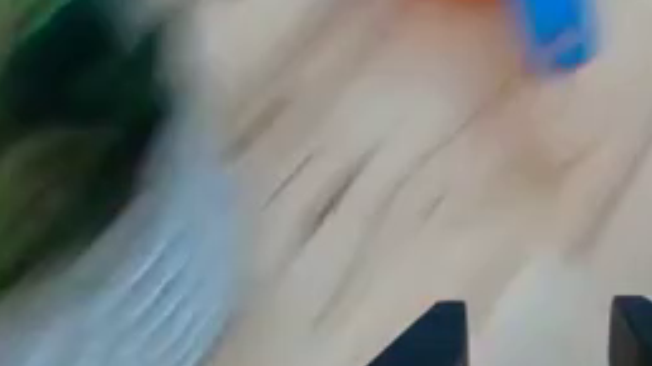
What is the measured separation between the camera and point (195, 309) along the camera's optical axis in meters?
0.268

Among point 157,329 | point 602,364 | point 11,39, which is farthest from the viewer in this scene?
point 602,364

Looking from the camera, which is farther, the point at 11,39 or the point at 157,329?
the point at 157,329

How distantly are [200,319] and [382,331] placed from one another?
0.083 metres

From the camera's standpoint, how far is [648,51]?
397 mm

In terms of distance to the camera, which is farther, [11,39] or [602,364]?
[602,364]

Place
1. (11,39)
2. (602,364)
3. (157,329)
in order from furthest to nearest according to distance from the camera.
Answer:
(602,364) > (157,329) > (11,39)

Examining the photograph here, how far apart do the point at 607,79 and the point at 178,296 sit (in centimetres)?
24.4

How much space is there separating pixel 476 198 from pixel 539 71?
0.260 feet

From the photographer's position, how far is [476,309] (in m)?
0.332

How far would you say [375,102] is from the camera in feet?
1.253

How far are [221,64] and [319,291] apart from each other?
12.2cm

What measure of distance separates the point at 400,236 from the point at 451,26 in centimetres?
11.9

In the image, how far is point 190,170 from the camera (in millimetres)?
229

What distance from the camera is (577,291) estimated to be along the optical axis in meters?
0.335

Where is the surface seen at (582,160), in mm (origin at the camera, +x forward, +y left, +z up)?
(366, -119, 11)

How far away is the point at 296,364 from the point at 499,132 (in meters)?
0.141

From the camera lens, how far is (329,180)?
0.362 metres

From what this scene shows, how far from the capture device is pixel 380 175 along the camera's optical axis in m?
0.363

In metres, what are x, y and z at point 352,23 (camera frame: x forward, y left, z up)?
(0.405, -0.014, 0.078)

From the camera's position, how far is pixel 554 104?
0.381 meters

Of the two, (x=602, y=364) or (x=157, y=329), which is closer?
(x=157, y=329)

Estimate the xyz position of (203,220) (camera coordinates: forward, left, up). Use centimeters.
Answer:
(24.4, 3.4, -1.1)
